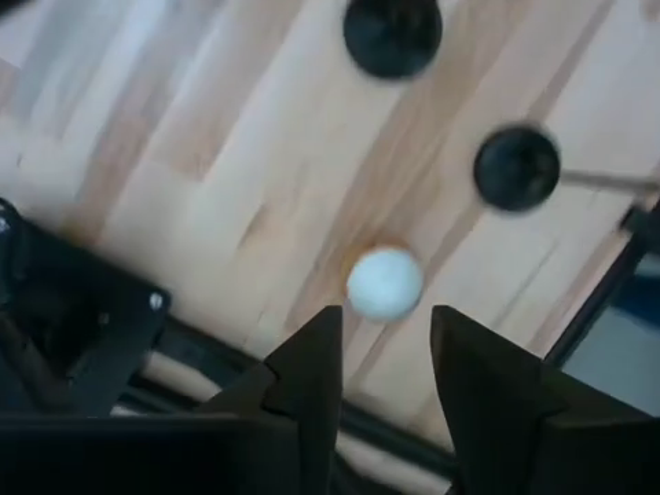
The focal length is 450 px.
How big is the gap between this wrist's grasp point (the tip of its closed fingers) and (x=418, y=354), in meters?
0.293

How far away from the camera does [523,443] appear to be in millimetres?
61

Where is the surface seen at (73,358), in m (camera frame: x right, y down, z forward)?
(-0.159, 0.069, 0.281)

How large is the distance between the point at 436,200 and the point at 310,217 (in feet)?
0.348

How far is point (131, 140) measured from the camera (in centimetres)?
31.5

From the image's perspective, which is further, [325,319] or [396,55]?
[396,55]

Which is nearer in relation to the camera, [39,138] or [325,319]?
[325,319]

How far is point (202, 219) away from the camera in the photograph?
1.092 ft

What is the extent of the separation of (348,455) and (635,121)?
392 millimetres

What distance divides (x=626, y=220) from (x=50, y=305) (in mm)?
476

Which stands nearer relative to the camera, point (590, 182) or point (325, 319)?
point (325, 319)

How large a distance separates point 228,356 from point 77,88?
213 mm

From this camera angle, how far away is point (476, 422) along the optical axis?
77 mm

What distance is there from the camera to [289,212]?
1.129 ft

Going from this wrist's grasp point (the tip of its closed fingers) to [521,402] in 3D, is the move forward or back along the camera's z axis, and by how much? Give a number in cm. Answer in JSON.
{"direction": "back", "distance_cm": 4.8}

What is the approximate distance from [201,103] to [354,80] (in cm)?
11.3

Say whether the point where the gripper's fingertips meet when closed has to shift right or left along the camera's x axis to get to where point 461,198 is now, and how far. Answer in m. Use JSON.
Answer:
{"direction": "right", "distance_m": 0.095}

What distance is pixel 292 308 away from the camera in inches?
14.05

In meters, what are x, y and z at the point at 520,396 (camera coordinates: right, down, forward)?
(0.027, 0.021, 0.062)

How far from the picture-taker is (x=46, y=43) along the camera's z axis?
0.972ft

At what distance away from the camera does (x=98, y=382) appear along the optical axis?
1.008ft

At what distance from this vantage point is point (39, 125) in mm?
303

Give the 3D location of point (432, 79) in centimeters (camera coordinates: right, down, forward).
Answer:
(8.1, -13.2, 34.8)

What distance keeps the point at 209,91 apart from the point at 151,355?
196mm

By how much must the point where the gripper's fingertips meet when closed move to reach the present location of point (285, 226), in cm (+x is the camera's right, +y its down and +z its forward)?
(-4.9, -3.7, 23.6)
